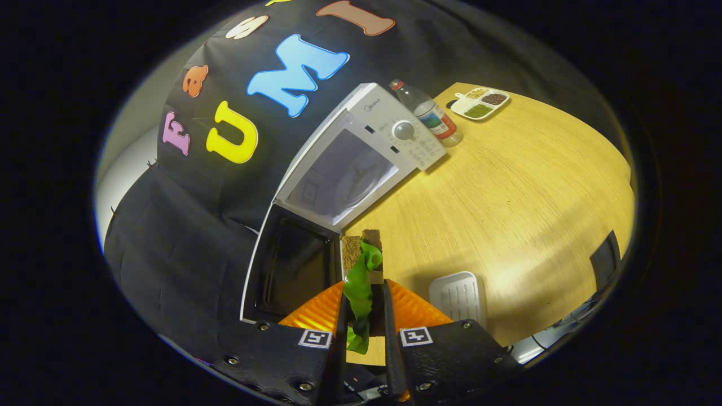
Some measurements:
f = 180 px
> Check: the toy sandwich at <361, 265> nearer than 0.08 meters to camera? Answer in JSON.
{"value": false}
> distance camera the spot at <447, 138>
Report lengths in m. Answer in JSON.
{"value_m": 0.354}
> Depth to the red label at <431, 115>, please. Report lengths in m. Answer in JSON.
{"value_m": 0.308}
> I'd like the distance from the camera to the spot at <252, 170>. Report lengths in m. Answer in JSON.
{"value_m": 0.763}
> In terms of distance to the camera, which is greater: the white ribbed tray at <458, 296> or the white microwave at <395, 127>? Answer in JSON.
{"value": "white microwave"}
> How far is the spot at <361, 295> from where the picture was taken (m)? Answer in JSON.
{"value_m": 0.109}
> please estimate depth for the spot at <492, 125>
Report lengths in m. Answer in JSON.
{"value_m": 0.296}
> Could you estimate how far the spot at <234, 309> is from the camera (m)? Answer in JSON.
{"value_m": 0.656}
